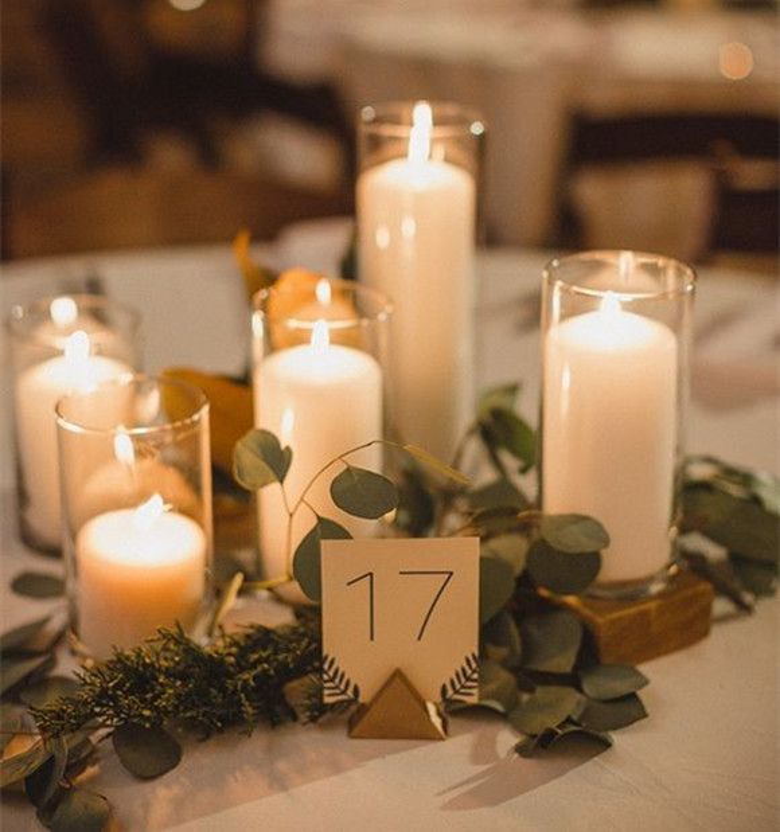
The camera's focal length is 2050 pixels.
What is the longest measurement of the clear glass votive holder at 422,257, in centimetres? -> 24.3 centimetres
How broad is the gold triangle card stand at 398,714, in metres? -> 0.051 metres
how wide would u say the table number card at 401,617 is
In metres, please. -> 0.092 metres
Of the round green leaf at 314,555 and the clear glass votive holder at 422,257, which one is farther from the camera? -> The clear glass votive holder
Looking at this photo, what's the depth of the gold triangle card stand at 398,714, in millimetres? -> 1135 millimetres
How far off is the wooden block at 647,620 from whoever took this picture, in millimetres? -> 1212 millimetres
